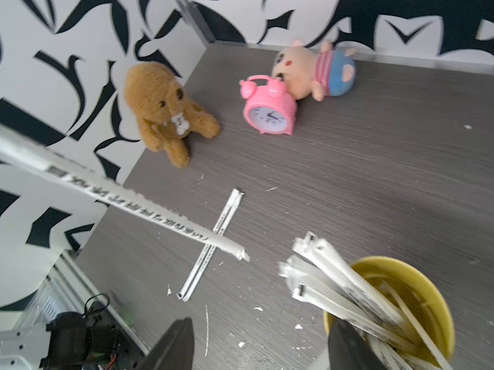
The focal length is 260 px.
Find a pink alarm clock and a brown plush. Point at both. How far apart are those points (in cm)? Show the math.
Pink alarm clock: at (269, 111), depth ≈ 52.1 cm
Brown plush: at (158, 99), depth ≈ 51.1 cm
Gap in the image plane ≈ 21.8 cm
Depth gap = 52.1 - 51.1 = 1.0 cm
Total distance = √(gap in the image plane² + depth gap²) = √(21.8² + 1.0²) = 21.8 cm
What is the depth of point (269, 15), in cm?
64.5
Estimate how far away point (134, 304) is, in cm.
57.3
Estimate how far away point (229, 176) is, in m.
0.601
